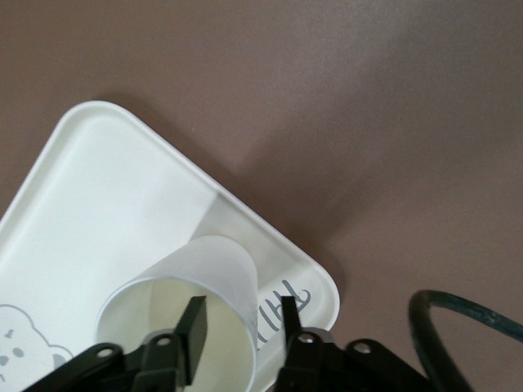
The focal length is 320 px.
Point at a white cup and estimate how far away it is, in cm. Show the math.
Pixel: (211, 267)
Edge pixels: (99, 314), (257, 314)
Size in the image = 257 − 99 = 158 px
Physical size ≈ 7.2 cm
Depth = focal length × physical size / size in the image = 320 × 7.2 / 158 = 14.6 cm
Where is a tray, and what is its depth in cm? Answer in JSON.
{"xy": [109, 199], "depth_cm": 21.8}
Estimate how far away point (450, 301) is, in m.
0.21
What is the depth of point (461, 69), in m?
0.18
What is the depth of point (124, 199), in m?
0.22
